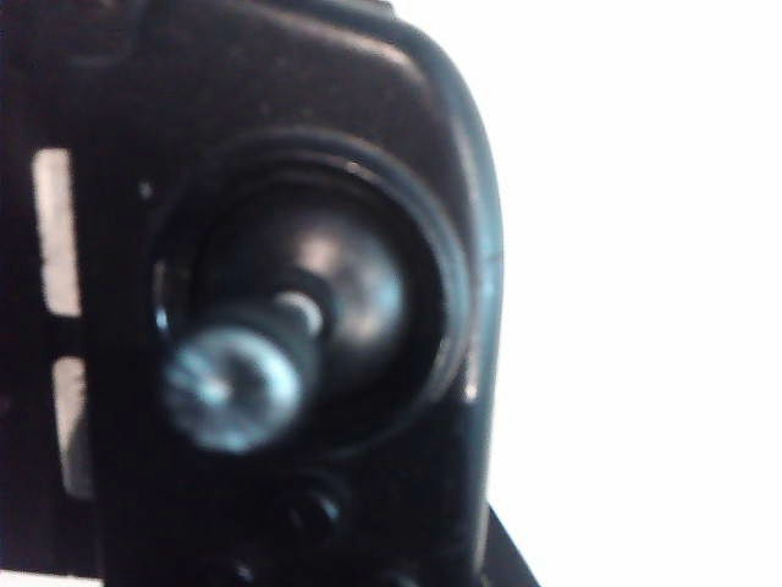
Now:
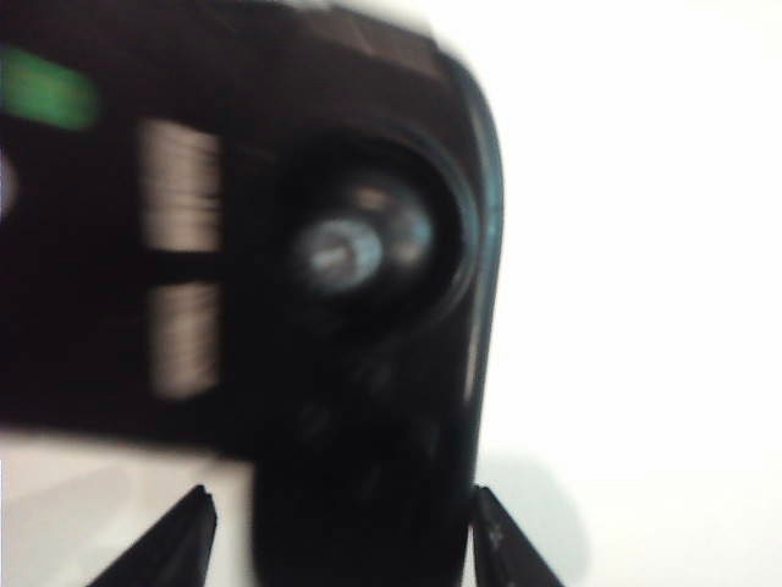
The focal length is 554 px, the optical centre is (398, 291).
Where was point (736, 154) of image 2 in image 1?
out of view
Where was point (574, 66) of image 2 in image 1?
out of view
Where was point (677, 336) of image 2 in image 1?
out of view
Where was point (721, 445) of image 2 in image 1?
out of view
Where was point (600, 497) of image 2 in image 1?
out of view
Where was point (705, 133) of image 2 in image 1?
out of view
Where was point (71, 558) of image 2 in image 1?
out of view
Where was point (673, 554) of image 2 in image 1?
out of view
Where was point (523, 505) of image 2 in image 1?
out of view
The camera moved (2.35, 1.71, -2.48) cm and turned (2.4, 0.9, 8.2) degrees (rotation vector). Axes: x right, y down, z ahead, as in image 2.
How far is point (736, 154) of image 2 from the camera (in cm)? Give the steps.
In image 1: out of view, so can't triangulate
Estimated depth ≈ 10.8 cm
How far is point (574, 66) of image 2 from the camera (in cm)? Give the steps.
In image 1: out of view, so can't triangulate
Estimated depth ≈ 10.5 cm
